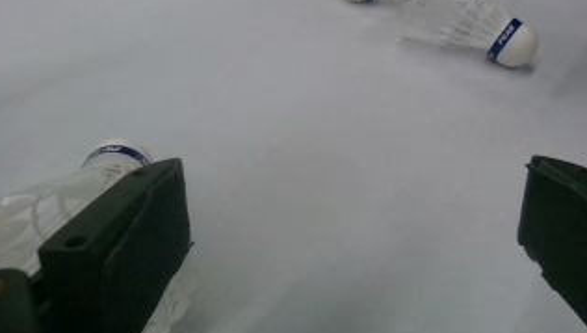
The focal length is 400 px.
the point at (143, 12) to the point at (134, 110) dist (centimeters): 12.2
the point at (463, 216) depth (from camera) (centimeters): 16.5
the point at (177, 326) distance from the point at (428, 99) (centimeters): 16.9
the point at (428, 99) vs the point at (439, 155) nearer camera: point at (439, 155)
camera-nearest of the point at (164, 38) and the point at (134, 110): point at (134, 110)
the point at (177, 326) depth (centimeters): 13.6
